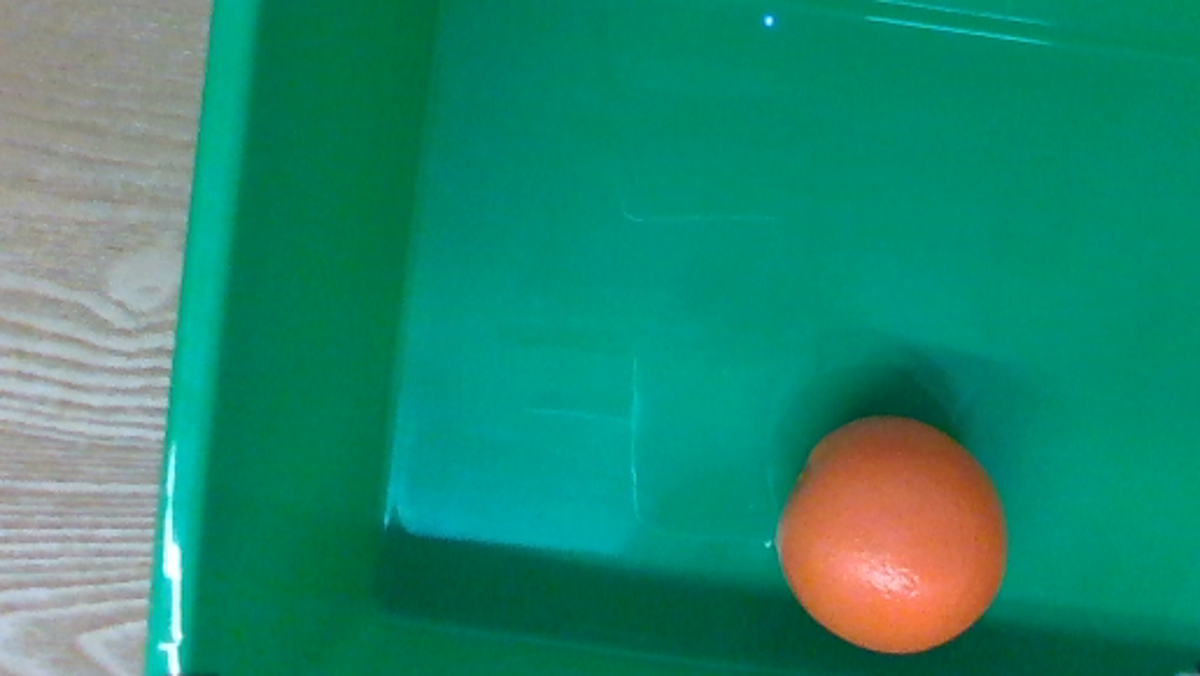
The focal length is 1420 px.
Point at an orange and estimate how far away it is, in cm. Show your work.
Pixel: (893, 532)
Opposite edges: (845, 640), (947, 436)
Span in pixels = √((947 - 845)² + (640 - 436)²) = 228 px
Physical span ≈ 7.0 cm
Depth = focal length × physical span / span in pixels = 1420 × 7.0 / 228 = 43.6 cm
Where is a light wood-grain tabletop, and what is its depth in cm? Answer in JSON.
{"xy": [82, 80], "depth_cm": 46.8}
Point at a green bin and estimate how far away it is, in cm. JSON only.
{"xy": [315, 196], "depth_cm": 39.2}
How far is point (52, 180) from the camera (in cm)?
47.2
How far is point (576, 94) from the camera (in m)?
0.470
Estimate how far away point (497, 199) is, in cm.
47.5
